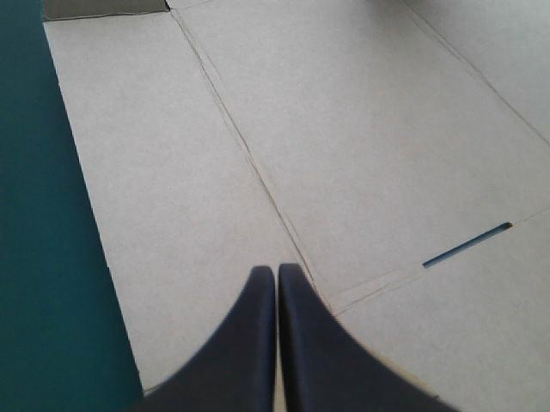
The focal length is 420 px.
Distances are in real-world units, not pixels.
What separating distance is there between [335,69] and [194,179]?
0.465ft

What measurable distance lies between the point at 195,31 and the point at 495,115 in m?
0.242

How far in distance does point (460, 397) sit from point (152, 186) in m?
0.210

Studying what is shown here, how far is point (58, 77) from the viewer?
0.335 metres

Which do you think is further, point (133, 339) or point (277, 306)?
point (133, 339)

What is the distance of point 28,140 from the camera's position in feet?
0.993

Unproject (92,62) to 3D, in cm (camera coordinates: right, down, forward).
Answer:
(-14.3, -9.8, 34.2)

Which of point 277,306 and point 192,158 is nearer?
point 277,306

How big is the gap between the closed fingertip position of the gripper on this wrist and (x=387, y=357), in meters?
0.130

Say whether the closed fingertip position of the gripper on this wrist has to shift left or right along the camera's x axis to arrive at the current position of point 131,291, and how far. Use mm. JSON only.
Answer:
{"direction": "left", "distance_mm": 81}

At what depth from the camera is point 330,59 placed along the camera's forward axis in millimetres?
336

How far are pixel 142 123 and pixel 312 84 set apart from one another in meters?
0.129

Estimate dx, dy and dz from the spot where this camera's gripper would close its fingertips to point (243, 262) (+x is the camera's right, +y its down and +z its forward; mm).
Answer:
(-18, 14, 129)

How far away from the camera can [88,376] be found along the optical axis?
22.0 cm

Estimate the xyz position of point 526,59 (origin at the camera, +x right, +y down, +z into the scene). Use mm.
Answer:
(196, -97, 330)

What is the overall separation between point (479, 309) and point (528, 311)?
25mm

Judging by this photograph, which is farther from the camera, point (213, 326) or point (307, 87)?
point (307, 87)

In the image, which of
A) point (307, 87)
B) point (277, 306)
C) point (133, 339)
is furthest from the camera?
point (307, 87)

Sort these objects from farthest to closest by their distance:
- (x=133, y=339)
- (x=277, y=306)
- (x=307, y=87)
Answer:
(x=307, y=87) > (x=133, y=339) > (x=277, y=306)

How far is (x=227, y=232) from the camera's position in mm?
259

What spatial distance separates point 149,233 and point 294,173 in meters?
0.099

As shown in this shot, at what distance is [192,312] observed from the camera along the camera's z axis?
0.234 m

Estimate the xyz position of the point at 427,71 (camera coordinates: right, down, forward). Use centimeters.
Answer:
(11.9, -8.7, 32.7)

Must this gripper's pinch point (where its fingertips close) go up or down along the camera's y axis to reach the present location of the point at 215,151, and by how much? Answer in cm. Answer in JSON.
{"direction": "up", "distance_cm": 5.5}

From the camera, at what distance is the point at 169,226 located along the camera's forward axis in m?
0.262

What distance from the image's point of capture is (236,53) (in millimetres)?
341

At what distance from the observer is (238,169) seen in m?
0.282
